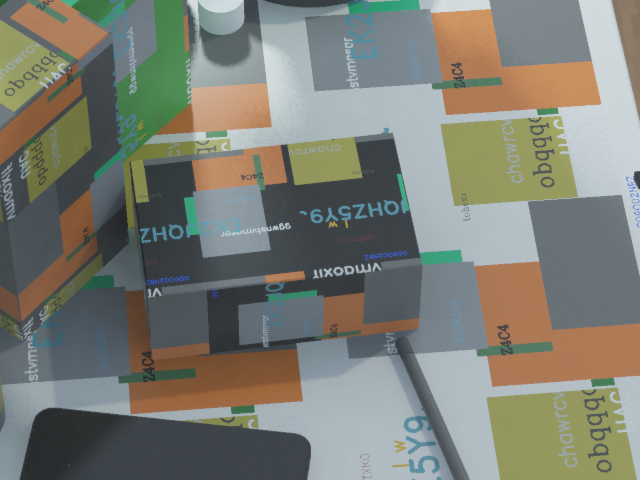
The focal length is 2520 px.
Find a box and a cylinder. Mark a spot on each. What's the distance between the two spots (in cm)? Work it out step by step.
Box: pixel (275, 245), depth ≈ 145.9 cm
Cylinder: pixel (221, 15), depth ≈ 163.3 cm
Gap across the image ≈ 15.3 cm
Depth gap = 163.3 − 145.9 = 17.4 cm
Total distance = √(gap across the image² + depth gap²) = √(15.3² + 17.4²) = 23.2 cm
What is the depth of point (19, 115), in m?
1.36
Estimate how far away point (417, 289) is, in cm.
146.9
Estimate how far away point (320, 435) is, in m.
1.45
